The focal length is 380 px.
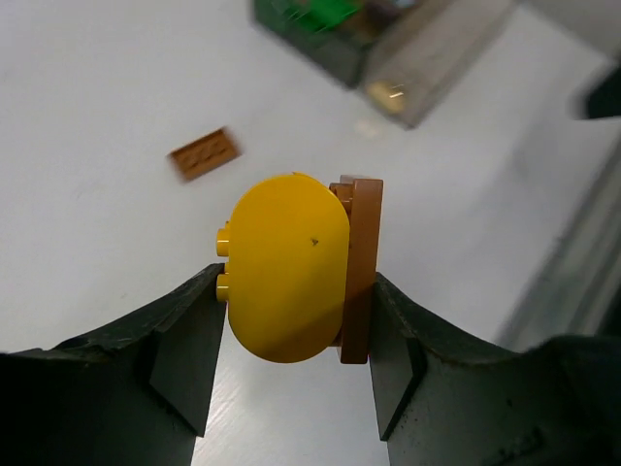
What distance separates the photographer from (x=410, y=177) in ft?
1.313

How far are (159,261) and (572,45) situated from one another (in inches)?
22.62

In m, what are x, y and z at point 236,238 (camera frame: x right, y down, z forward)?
(-0.023, 0.001, 0.119)

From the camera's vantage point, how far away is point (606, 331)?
363 millimetres

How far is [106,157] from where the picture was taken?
1.228 feet

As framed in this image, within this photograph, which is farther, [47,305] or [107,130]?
[107,130]

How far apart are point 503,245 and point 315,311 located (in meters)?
0.324

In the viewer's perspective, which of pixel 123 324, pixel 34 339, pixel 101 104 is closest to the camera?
pixel 123 324

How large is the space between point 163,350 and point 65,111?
0.406 metres

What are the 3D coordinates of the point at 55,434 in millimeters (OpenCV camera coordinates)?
(-37, 29, 55)

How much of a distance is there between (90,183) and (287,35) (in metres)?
0.264

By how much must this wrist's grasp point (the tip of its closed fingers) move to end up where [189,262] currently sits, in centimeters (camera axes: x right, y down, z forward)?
(-10.4, 0.7, 19.6)

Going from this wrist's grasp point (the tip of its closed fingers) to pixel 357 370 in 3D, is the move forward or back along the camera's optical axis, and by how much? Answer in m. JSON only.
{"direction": "forward", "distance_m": 0.178}

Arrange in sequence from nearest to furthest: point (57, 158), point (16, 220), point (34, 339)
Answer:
1. point (34, 339)
2. point (16, 220)
3. point (57, 158)

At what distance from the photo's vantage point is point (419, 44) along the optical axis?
1.536 ft

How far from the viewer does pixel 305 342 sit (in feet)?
0.407

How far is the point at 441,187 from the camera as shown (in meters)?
0.399

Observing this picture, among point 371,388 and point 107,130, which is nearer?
point 371,388

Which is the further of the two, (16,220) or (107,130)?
(107,130)

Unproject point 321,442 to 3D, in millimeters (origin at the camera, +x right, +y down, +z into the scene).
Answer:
(9, 166, 306)

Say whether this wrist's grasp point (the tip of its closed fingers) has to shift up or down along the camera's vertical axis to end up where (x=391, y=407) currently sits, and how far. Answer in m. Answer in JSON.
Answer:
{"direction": "down", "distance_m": 0.028}

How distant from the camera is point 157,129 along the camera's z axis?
1.282ft

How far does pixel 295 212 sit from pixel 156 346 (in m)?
0.056

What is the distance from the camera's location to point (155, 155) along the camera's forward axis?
380mm

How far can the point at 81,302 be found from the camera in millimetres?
325

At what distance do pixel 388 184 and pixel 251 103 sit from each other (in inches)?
6.77

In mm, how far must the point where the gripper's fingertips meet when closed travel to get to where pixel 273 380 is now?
199
